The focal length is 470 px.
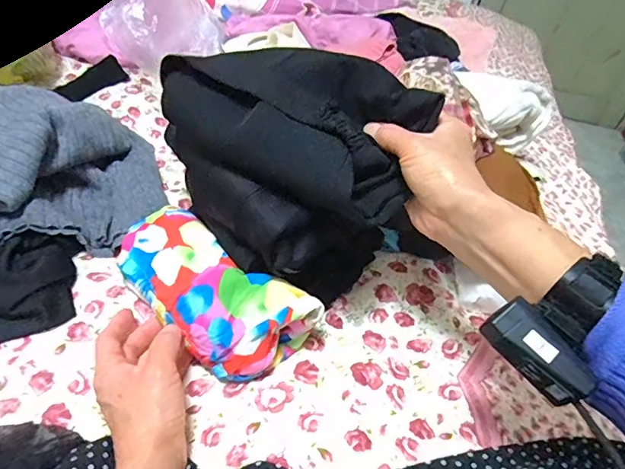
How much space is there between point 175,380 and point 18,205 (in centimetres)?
26.2

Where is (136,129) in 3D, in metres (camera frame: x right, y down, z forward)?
(-0.259, -0.155, 0.685)

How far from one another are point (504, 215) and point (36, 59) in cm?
72.3

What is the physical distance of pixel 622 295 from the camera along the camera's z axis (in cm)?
28.8

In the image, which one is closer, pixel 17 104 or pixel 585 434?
pixel 585 434

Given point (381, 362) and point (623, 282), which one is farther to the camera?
point (381, 362)

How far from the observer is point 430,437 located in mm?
387

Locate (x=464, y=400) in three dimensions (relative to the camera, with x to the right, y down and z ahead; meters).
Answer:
(0.137, 0.149, 0.419)

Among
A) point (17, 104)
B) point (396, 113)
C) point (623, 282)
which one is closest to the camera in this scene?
point (623, 282)

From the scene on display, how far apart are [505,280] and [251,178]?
0.219 m

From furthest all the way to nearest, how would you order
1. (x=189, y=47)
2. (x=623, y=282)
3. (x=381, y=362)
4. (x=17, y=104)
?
(x=189, y=47), (x=17, y=104), (x=381, y=362), (x=623, y=282)

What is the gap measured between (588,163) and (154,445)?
6.148 ft

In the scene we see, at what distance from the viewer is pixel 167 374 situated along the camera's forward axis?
36.0 centimetres

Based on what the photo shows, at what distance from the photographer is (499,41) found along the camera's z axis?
1173 mm

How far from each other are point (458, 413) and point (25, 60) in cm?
74.5

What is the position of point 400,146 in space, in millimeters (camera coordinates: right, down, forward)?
(69, -70, 369)

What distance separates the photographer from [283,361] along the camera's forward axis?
0.423 meters

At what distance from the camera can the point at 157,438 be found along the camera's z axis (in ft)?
1.085

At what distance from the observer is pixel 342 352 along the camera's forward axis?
433mm

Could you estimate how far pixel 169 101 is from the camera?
44.4 cm

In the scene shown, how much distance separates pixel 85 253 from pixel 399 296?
33.7 cm

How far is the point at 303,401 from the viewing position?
0.389m

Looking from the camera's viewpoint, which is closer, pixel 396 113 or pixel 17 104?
pixel 396 113
